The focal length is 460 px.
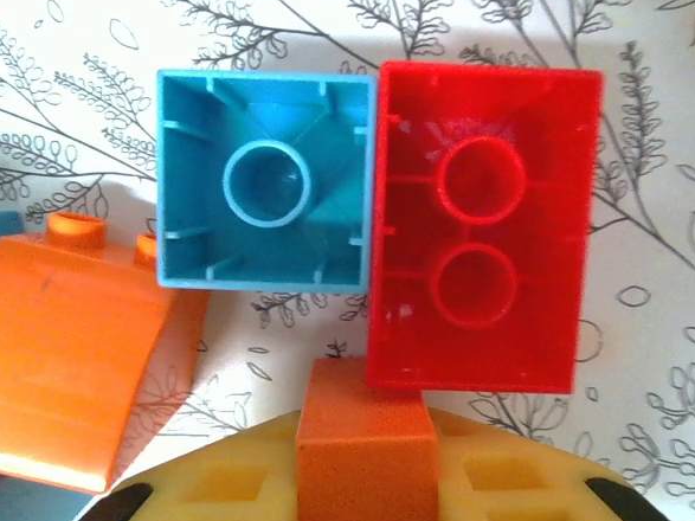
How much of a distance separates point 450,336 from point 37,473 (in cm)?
6.2

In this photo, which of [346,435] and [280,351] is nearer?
[346,435]

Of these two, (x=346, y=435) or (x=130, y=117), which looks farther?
(x=130, y=117)

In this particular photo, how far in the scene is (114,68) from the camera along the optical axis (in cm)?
8.7

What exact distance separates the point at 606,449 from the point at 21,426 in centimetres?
10.5

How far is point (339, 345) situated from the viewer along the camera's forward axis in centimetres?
9.4

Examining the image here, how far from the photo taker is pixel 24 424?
0.065 meters

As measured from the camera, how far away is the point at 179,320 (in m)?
0.079

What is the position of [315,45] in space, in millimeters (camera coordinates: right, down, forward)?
(-6, -40, 86)

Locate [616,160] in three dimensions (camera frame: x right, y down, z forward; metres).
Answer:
(0.052, -0.019, 0.087)

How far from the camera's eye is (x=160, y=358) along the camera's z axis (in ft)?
0.244

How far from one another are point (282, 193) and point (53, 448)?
5.3 cm

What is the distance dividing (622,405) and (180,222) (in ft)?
0.306

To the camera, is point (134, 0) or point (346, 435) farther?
point (134, 0)

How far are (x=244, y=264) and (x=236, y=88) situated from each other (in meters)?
0.031

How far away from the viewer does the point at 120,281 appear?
75 mm

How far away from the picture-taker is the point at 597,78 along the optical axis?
62 millimetres

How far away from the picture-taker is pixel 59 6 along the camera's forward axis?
86 millimetres

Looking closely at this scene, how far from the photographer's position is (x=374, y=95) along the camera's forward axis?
0.220 ft

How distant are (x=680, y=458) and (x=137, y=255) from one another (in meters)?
0.117

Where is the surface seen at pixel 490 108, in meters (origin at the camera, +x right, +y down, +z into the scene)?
(0.024, -0.025, 0.076)
